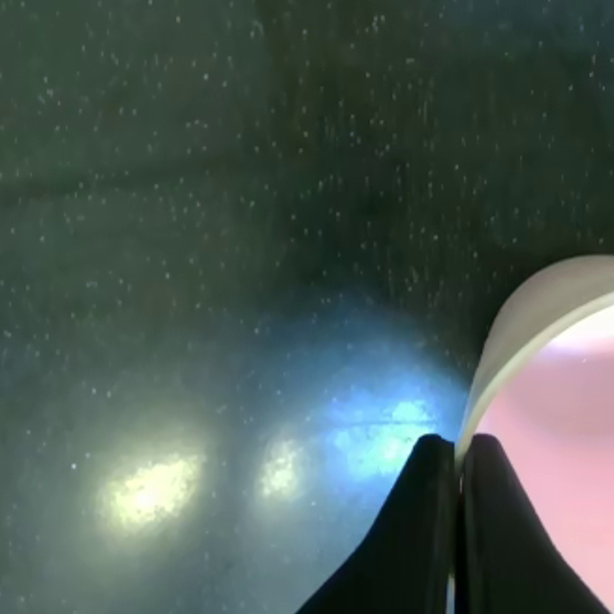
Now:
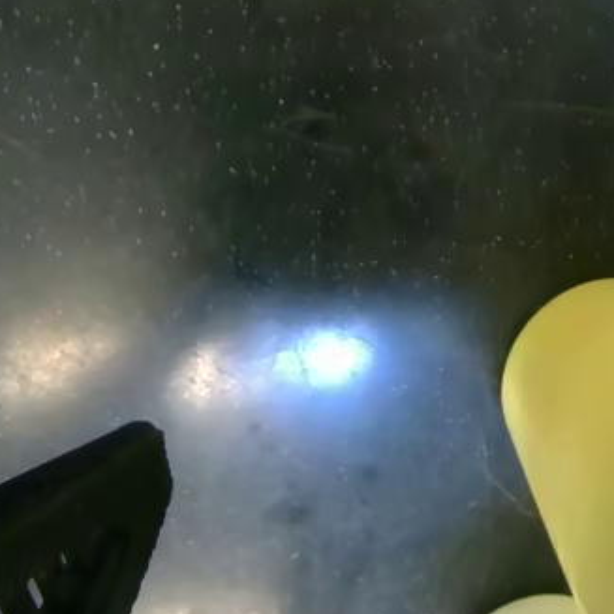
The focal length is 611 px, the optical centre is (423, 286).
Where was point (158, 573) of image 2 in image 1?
on the gripper
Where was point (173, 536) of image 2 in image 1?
on the gripper
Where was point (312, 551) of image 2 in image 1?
out of view
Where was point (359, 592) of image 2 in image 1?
out of view
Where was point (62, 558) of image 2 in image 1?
on the gripper
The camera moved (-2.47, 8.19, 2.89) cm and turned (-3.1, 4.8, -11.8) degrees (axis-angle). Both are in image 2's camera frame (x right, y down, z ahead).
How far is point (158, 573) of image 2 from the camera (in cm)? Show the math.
In image 1: it moves with the camera, so can't triangulate
Depth by eye: about 6.2 cm
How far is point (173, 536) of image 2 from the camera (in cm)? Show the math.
In image 1: it moves with the camera, so can't triangulate
Depth by eye: about 6.8 cm
